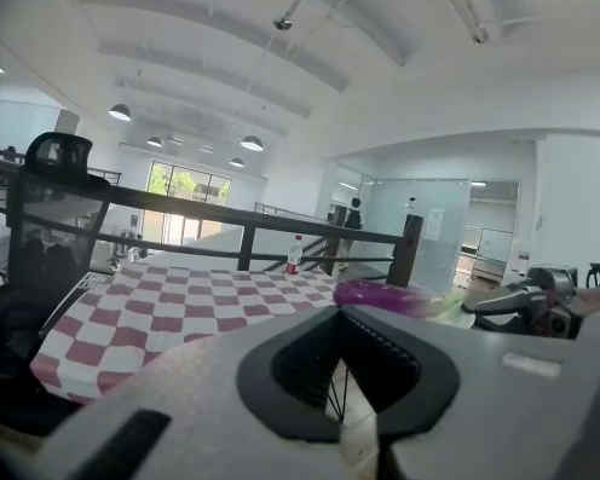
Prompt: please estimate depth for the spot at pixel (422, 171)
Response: 3.38 meters

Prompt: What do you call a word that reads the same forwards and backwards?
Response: A palindrome.

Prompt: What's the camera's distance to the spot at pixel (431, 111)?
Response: 1.55 meters

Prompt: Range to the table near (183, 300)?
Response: 0.59 meters

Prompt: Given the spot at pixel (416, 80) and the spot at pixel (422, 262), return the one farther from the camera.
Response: The spot at pixel (422, 262)

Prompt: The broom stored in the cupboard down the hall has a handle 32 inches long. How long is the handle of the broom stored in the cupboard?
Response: The broom's handle is 32 inches long.

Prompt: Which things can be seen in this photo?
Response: A checked cloth, a bottle, a dark mesh chair, a railing, hanging lamps, windows, a glass partition and a blurry purple item are in view.

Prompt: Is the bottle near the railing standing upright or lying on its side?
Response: Standing upright.

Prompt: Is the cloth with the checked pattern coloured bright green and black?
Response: No, it isn't.

